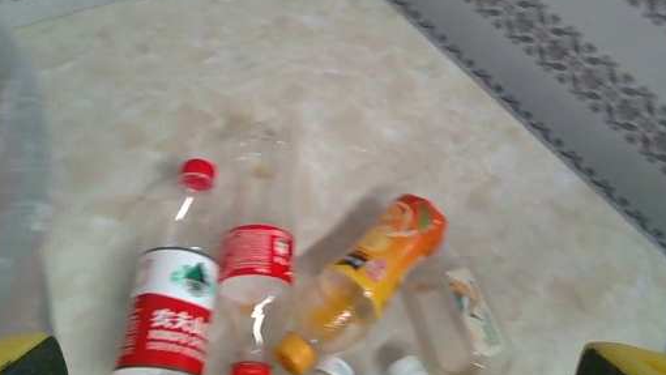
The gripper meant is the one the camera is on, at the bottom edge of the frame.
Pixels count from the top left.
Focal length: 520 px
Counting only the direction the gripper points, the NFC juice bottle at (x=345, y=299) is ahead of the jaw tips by eleven inches.
